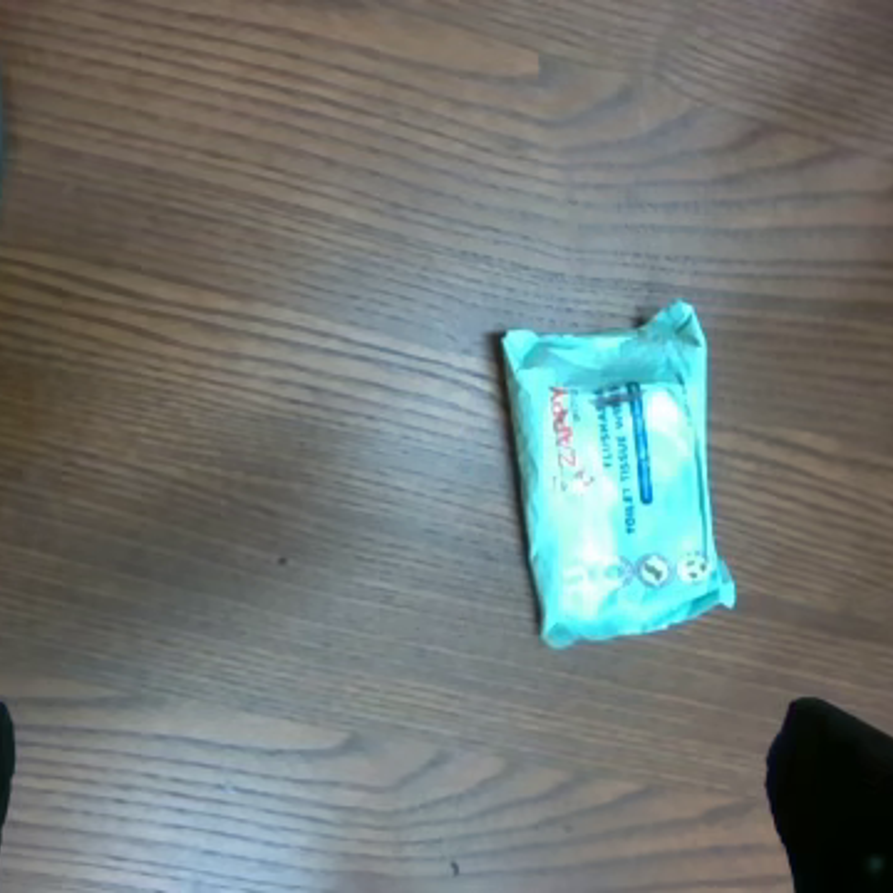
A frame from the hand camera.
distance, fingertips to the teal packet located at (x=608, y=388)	23.9 cm
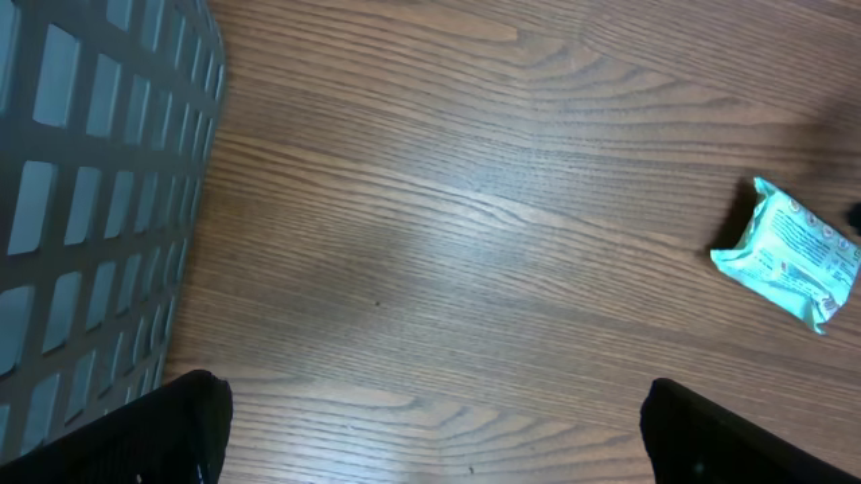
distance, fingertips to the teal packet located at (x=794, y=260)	36.7 cm
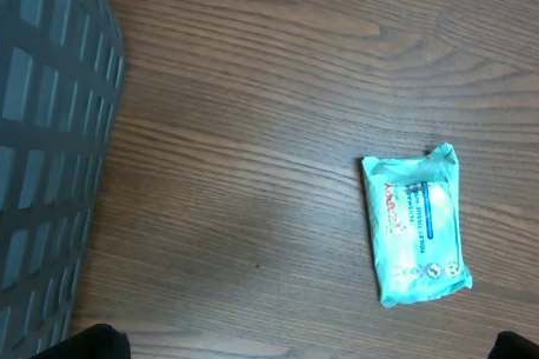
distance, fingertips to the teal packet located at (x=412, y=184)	23.9 cm
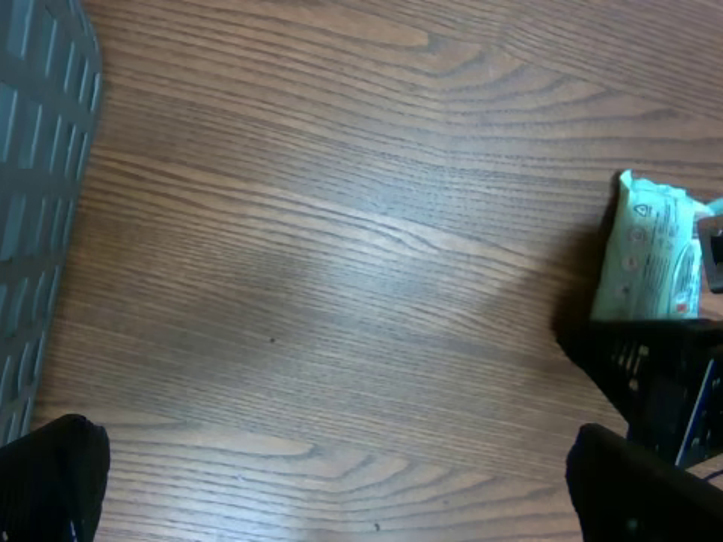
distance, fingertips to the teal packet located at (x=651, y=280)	31.8 cm
